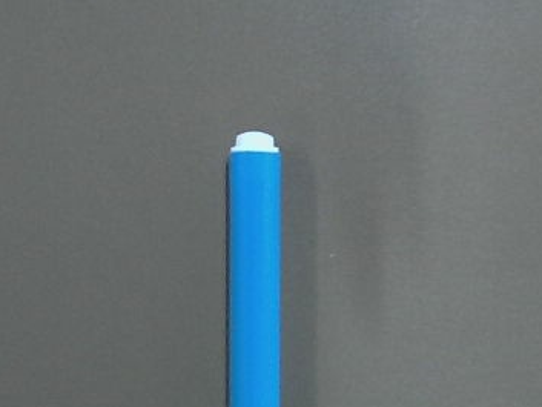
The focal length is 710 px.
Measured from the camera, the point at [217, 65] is 23.1 centimeters away.
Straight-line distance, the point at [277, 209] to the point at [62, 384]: 9.1 centimeters.
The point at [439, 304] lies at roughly 23.0 centimeters from the camera.
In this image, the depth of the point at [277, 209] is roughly 22.1 centimeters.
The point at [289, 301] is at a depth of 23.0 centimeters.
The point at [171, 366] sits 23.1 centimeters from the camera.
